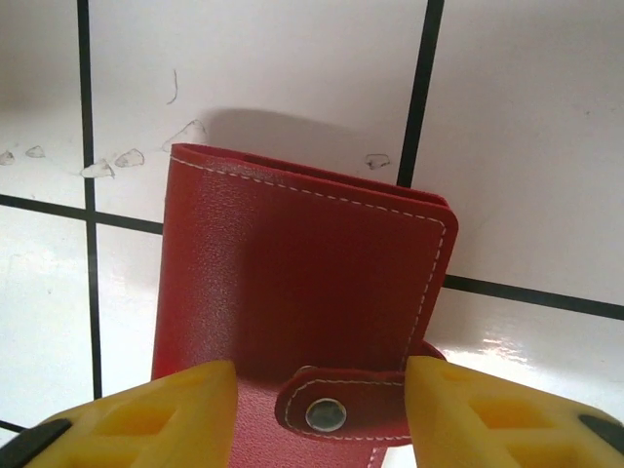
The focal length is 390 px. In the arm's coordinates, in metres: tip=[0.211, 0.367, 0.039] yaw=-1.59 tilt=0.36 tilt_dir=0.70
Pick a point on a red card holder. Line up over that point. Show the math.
Red card holder: at (302, 273)
Where the gripper would land: (320, 380)
Offset right in the picture: about -0.005 m
Offset up in the picture: about 0.027 m
Picture right, in the arm's axes = (cos(yaw), sin(yaw)) = (cos(-1.59), sin(-1.59)) = (-0.019, -1.000)
Picture up, in the arm's axes = (-sin(yaw), cos(yaw)) = (1.000, -0.019)
Move = offset right * picture right + offset up * picture up = -0.005 * (-0.019, -1.000) + 0.027 * (1.000, -0.019) = (0.027, 0.004) m
New position = tip + move = (0.211, 0.367) + (0.027, 0.004) = (0.238, 0.371) m
Length of the move = sqrt(0.027^2 + 0.004^2) = 0.027 m
Lined up already (within 0.02 m)? 0.027 >= 0.02, so no
